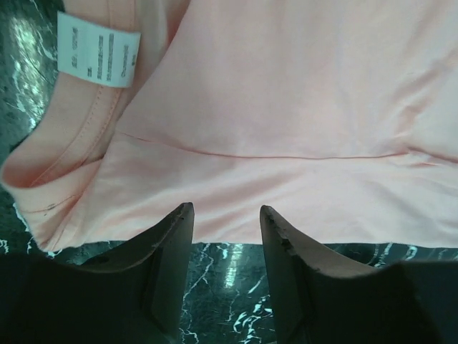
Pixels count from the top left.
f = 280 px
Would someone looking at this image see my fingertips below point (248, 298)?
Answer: no
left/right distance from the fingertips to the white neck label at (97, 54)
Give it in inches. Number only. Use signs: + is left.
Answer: +2.4
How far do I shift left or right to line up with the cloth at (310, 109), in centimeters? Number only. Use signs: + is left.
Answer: -5.5
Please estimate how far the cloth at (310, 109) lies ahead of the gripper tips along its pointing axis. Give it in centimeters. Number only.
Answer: 7.2
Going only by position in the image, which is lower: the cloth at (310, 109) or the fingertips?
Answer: the fingertips
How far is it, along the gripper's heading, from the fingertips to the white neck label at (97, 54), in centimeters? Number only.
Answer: 4.3
